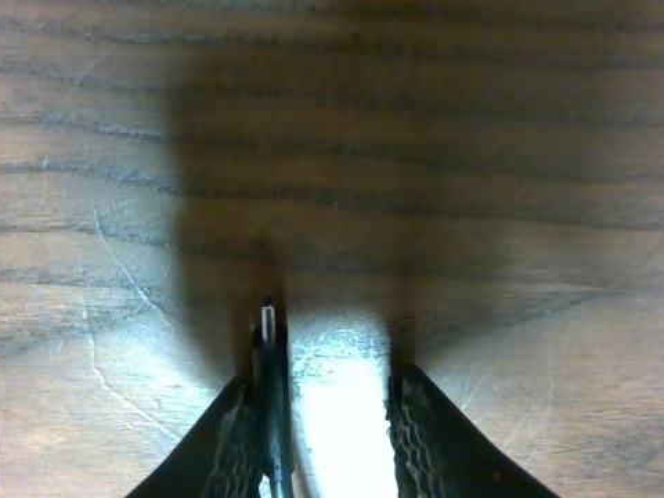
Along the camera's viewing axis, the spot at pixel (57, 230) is 8cm out.
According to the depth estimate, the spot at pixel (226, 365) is 9cm from the camera.
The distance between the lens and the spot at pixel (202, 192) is 8cm.
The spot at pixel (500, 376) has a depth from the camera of 10cm.
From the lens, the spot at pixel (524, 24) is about 7cm away.
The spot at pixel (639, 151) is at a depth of 8cm.
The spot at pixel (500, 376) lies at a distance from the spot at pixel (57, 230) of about 9cm.
